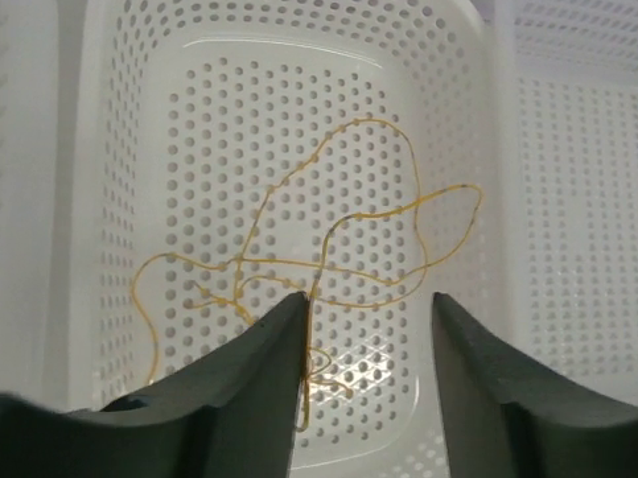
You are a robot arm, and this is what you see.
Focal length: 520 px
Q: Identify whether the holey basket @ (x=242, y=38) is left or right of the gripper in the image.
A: Left
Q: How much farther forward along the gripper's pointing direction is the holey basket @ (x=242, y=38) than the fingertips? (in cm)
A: Approx. 26.4cm
